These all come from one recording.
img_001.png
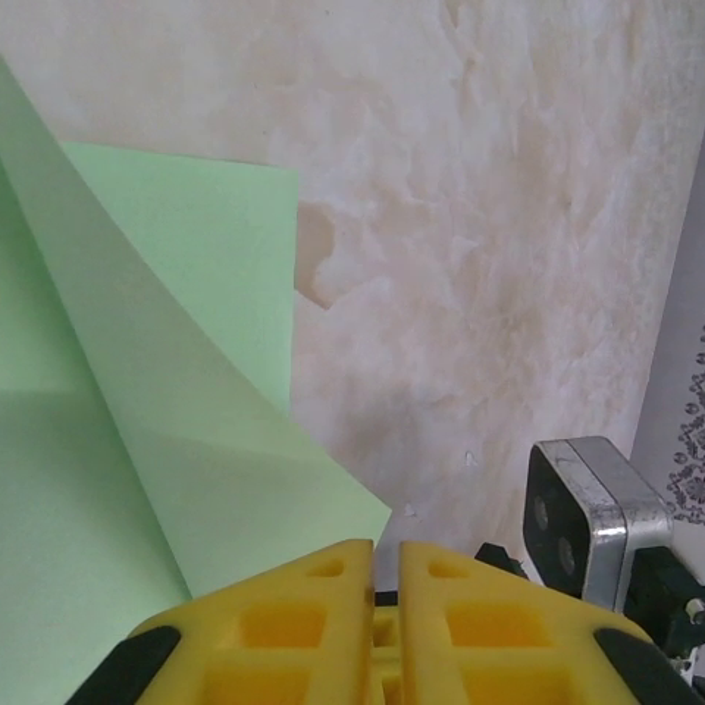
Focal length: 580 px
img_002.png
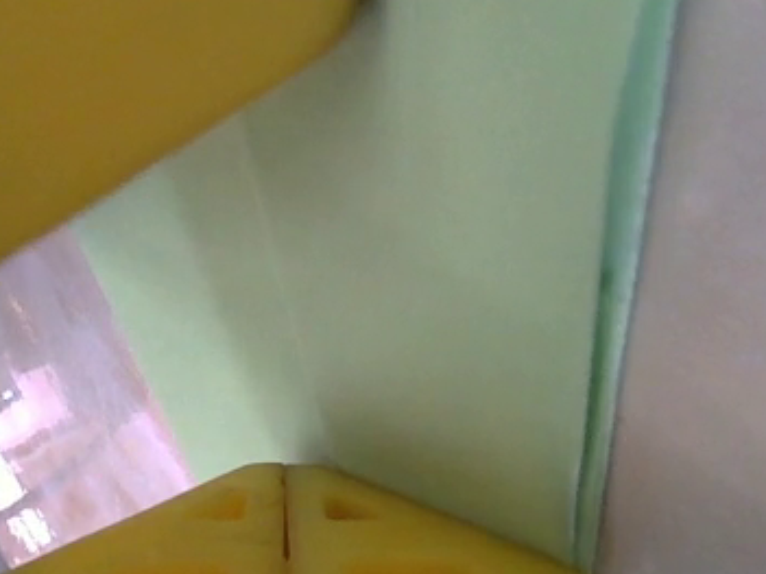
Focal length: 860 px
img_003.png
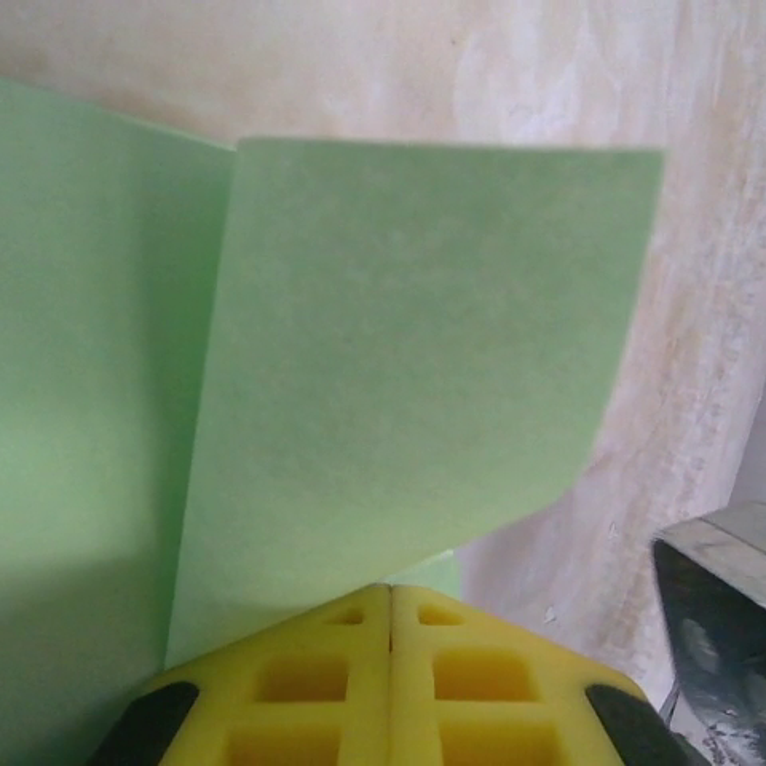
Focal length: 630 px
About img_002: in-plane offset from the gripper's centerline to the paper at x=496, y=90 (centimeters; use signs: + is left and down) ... -1.5, -5.2
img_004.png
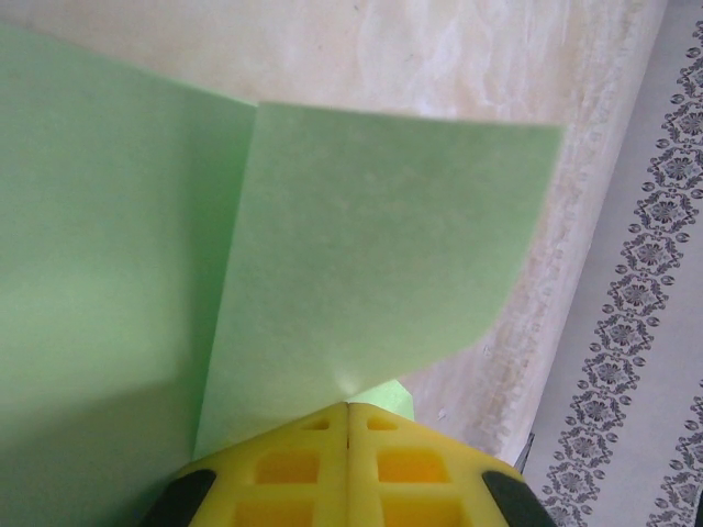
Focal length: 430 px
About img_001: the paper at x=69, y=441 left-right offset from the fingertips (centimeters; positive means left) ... 6.3
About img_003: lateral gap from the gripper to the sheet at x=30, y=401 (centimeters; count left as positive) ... 2.8
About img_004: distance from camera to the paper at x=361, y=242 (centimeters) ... 6.8
